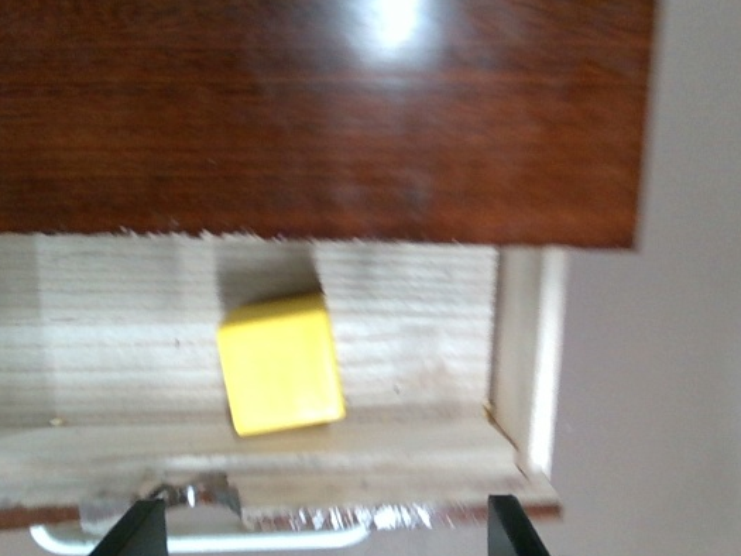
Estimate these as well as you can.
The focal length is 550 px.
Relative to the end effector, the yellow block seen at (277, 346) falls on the left.
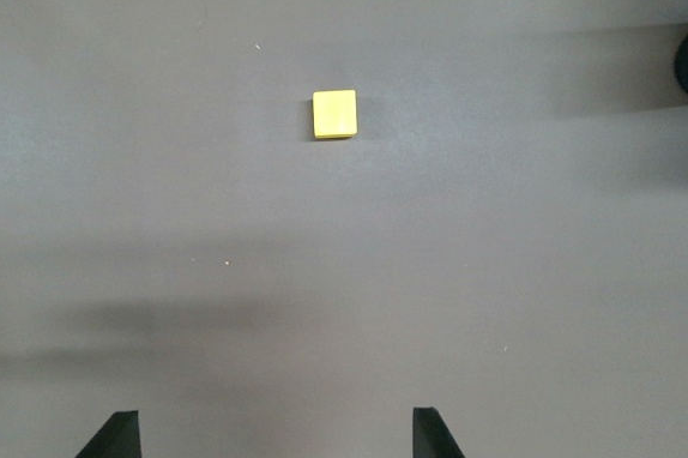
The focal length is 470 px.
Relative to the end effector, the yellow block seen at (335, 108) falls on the right.
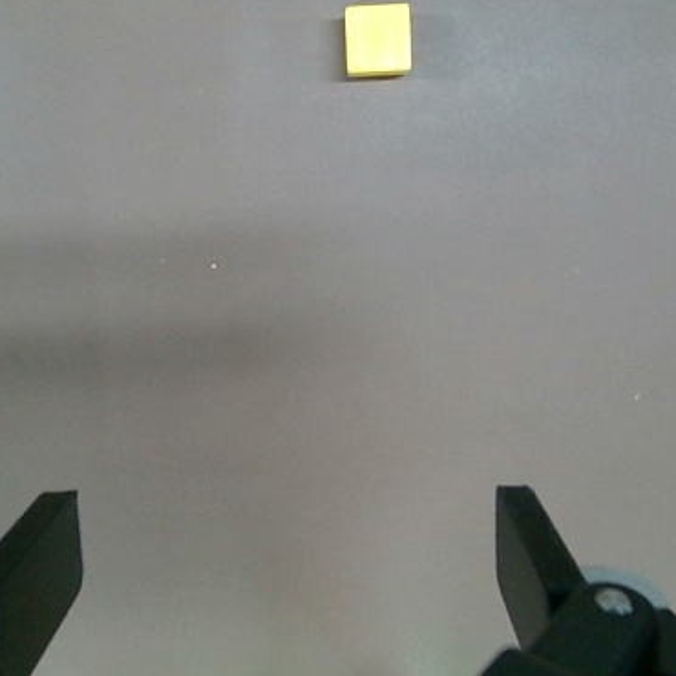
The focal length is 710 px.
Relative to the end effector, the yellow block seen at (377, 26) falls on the right.
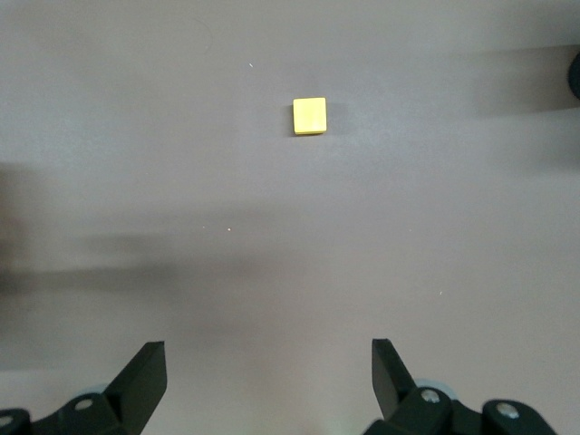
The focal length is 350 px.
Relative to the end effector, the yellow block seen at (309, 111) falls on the right.
